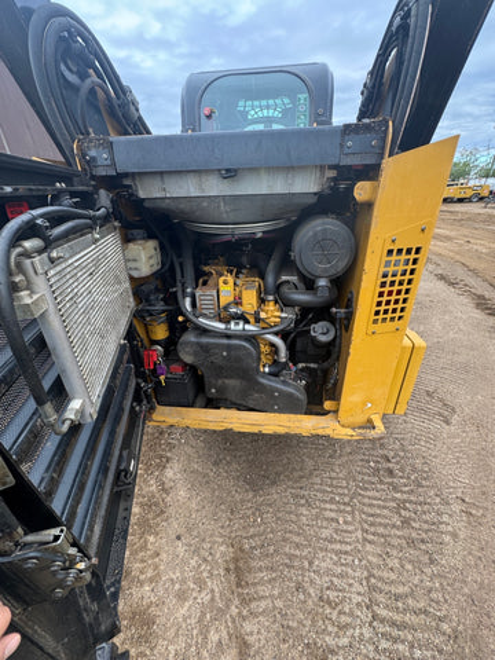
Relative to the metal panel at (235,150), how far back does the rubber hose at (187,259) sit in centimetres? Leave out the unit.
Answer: 38.7
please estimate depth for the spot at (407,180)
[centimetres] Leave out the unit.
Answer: 104.3
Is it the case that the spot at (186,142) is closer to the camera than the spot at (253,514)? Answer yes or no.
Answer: Yes.
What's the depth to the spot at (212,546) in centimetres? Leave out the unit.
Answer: 118.1
